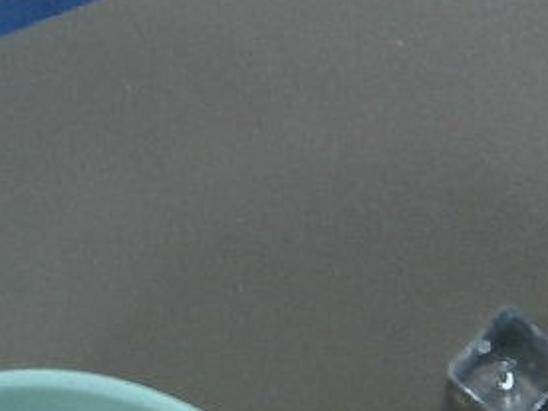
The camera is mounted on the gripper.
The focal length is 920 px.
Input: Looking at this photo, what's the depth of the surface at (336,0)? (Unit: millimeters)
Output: 209 millimeters.
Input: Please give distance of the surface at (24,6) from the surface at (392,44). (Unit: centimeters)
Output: 9.1 centimeters.
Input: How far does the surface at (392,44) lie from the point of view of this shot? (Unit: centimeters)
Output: 20.4 centimeters.
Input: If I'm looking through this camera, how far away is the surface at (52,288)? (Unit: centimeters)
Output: 21.5 centimeters.
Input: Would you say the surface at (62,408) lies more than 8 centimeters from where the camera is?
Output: Yes.
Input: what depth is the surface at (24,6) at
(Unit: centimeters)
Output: 22.7 centimeters.
